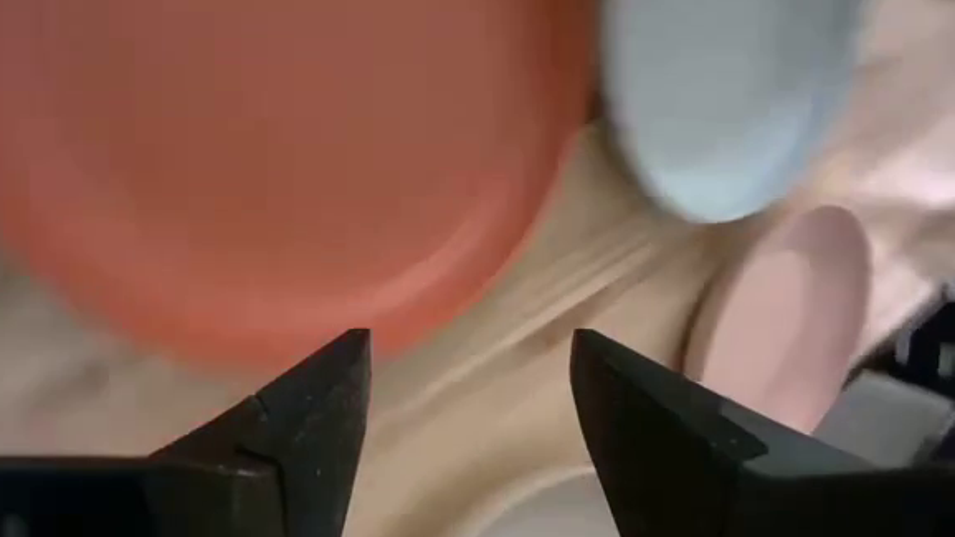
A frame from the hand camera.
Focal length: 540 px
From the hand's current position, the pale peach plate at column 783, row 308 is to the right.
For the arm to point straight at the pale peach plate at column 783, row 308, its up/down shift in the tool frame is 118 millimeters down.
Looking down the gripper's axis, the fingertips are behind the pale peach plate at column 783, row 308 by 274 millimeters.
